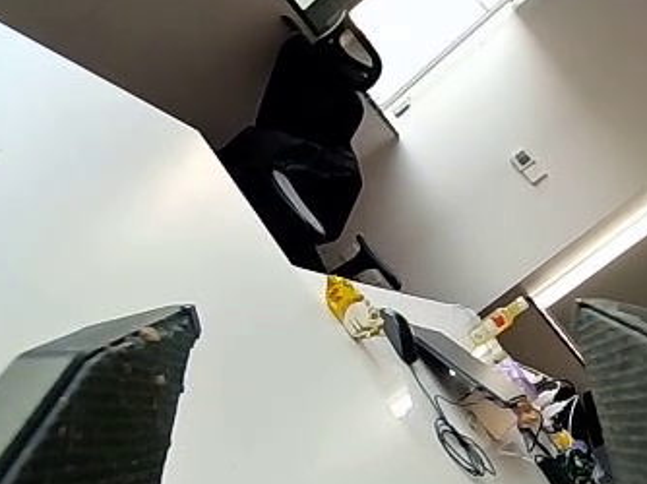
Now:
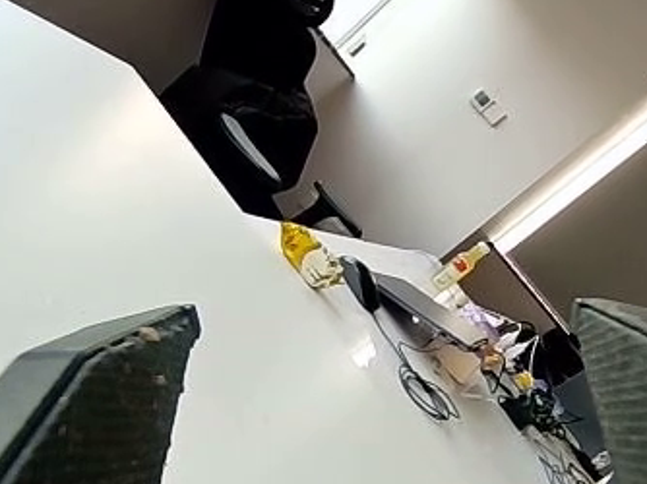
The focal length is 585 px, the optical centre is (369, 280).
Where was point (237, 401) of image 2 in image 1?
[283, 443]
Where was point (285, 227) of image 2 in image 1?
[331, 280]
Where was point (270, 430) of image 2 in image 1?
[312, 473]
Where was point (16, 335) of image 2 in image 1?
hidden
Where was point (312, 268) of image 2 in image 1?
[354, 319]
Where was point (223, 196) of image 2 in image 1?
[274, 250]
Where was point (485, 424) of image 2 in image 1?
[522, 483]
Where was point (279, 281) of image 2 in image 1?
[323, 331]
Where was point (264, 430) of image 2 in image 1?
[306, 472]
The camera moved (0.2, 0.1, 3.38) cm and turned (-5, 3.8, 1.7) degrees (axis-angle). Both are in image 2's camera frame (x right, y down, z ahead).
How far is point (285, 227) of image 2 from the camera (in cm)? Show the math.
Match in image 1: (331, 280)
Lens distortion: small
Corrected for the turn = (331, 280) rotated by (5, -3.8, -1.7) degrees = (291, 230)
Shift in x = 291 - 285 = 6 px, too small to triangulate
Depth by eye ~ 73.3 cm
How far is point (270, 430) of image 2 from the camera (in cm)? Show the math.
Match in image 1: (312, 473)
Lens distortion: small
Corrected for the turn = (312, 473) rotated by (5, -3.8, -1.7) degrees = (279, 421)
Shift in x = 279 - 270 = 9 px, too small to triangulate
Depth by eye ~ 42.5 cm
